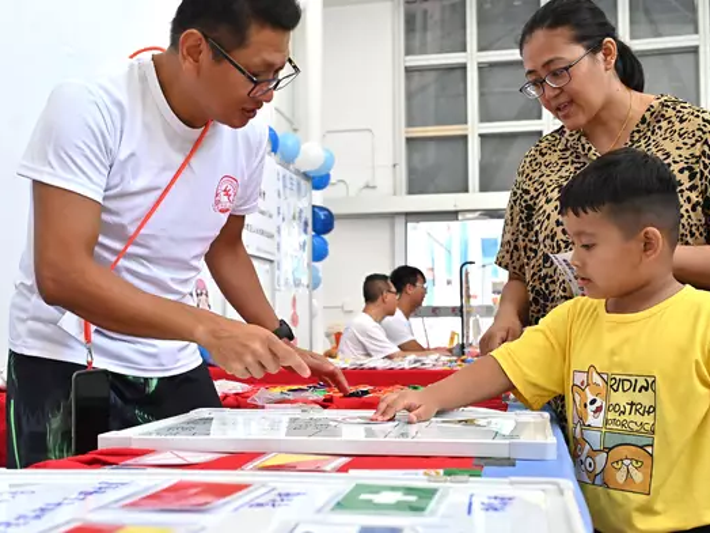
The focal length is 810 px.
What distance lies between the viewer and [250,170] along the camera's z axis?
1364 millimetres

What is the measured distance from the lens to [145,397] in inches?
45.4

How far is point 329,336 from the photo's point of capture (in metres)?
7.15

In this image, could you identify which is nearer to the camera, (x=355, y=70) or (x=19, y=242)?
(x=19, y=242)

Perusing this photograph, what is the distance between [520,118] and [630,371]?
656cm

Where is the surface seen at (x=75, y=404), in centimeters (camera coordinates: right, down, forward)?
(-31, 16, 93)

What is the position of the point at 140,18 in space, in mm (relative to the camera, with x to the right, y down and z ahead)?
(-1006, -1164, 3855)

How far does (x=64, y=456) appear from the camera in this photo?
40.9 inches

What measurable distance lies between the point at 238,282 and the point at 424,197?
227 inches

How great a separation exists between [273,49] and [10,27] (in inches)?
80.9

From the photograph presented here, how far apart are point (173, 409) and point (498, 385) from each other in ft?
1.55

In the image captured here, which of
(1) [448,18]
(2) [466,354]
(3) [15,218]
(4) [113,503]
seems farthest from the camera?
(1) [448,18]

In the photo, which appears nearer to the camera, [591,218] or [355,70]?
[591,218]

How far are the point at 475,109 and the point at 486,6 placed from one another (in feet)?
3.26

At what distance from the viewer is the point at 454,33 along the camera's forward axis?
24.6 ft

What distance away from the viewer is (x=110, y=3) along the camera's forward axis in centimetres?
358

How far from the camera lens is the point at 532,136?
726cm

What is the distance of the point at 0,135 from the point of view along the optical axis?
2.77 m

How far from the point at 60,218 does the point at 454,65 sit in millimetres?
6830

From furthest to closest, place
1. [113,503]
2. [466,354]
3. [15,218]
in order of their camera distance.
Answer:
1. [466,354]
2. [15,218]
3. [113,503]

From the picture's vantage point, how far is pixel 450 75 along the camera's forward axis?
24.6ft

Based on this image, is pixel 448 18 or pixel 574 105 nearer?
pixel 574 105

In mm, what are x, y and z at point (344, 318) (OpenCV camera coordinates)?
(-97, 474, 7368)
